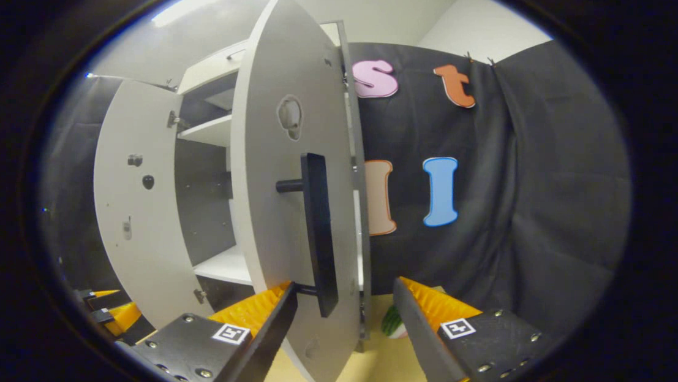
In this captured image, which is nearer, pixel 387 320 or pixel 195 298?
pixel 195 298

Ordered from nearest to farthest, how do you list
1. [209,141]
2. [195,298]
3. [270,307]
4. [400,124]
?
1. [270,307]
2. [195,298]
3. [209,141]
4. [400,124]

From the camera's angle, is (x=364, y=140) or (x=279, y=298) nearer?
(x=279, y=298)

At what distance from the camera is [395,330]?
0.48 meters

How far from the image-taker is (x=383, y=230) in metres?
0.74

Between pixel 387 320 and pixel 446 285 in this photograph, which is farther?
pixel 446 285

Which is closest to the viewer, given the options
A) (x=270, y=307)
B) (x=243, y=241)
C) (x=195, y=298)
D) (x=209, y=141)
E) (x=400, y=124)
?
(x=270, y=307)

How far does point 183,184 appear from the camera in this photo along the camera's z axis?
17.68 inches

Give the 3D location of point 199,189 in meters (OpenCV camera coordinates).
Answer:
(-0.457, -0.012, 0.527)

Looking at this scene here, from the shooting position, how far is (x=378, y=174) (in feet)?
2.34

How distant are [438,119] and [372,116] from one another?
0.871 ft

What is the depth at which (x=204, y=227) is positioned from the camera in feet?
1.74

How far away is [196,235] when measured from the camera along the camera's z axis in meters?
0.48

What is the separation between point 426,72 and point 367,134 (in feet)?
1.44

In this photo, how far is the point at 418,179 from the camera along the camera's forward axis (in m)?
0.70

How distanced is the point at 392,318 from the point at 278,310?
2.176ft

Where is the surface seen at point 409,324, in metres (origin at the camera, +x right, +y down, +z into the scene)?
(0.046, 0.097, 0.092)

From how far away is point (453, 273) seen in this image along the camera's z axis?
2.372ft

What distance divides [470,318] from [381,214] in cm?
67.8

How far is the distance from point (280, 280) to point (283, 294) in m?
0.02

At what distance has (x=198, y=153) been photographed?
518 millimetres

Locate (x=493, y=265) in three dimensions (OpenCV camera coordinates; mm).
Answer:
(784, 408, 686)

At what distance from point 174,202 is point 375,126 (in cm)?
72.5
